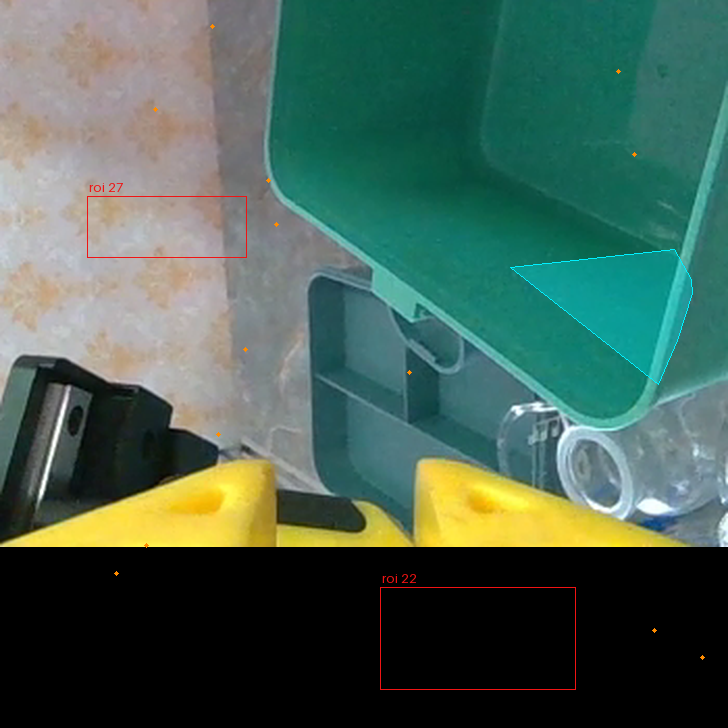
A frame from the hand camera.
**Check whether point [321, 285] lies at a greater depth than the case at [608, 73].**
yes

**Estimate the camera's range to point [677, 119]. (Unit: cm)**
~32.6 cm

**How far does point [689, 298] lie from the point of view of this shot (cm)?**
~19.9 cm

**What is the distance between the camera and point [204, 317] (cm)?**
~81.0 cm

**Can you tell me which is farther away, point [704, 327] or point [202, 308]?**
point [202, 308]

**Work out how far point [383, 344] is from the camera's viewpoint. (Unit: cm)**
~52.6 cm

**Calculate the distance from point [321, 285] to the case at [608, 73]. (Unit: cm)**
~26.0 cm

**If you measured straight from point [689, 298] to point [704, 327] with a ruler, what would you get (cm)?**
~1.5 cm

